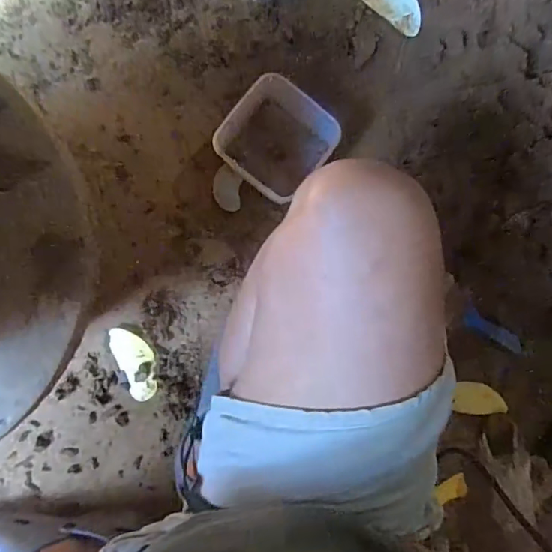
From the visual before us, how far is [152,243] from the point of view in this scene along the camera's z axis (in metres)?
0.69

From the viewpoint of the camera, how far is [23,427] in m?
0.68

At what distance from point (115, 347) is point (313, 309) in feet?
1.43

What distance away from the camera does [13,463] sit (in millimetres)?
687

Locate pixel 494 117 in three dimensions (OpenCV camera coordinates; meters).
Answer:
(0.317, -0.230, 0.667)

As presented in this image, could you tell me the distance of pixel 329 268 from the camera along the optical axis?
0.34 metres

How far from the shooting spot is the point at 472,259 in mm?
735

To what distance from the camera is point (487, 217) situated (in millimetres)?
698

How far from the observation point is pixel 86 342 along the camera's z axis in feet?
2.25

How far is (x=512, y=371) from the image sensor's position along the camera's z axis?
0.73 m

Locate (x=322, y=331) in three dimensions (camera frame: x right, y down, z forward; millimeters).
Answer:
(34, 41, 344)

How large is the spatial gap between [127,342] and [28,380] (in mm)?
270

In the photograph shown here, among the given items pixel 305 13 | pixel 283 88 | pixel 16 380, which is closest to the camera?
pixel 16 380

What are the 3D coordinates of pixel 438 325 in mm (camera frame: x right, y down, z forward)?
(125, 38, 356)

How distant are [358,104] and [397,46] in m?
0.11

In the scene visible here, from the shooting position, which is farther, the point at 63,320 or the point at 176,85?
the point at 176,85

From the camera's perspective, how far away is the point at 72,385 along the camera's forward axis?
682mm

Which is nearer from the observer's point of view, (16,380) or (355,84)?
(16,380)

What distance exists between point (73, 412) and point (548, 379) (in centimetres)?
70.0

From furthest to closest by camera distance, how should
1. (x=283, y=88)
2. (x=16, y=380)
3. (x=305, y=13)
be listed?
(x=305, y=13) → (x=283, y=88) → (x=16, y=380)

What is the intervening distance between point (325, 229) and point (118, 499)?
1.888 feet

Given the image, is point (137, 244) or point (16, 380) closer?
point (16, 380)

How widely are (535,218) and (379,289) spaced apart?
44.9 cm
